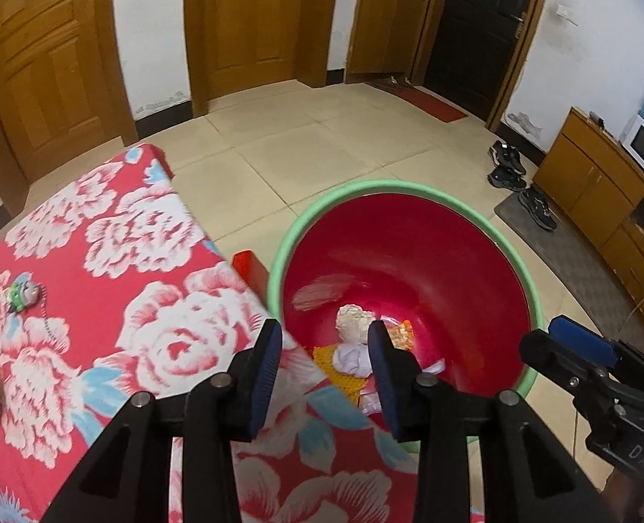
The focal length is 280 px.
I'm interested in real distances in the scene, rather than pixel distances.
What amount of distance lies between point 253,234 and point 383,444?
860 millimetres

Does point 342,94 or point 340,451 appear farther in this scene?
point 342,94

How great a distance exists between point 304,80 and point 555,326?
7.189 feet

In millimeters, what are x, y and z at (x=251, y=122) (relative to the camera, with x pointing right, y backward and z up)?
(-390, -1368, 760)

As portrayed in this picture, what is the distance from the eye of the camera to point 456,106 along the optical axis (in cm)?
194.1

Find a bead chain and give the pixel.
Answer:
(23, 295)

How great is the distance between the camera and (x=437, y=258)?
1.066 ft

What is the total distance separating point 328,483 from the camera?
4.21 inches

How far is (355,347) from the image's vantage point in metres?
0.38

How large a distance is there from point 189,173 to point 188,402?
123.0 cm

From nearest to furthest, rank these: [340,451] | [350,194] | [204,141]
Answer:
[340,451] < [350,194] < [204,141]

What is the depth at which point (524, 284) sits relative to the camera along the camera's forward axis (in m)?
0.22

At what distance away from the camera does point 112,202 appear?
0.680 feet

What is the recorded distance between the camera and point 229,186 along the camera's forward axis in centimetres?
105.0

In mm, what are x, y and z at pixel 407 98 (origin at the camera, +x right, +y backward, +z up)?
(653, -1823, 1256)

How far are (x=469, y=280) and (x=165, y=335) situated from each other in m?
0.31

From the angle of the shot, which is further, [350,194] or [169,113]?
[169,113]

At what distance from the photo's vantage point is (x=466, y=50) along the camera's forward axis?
1.59 meters
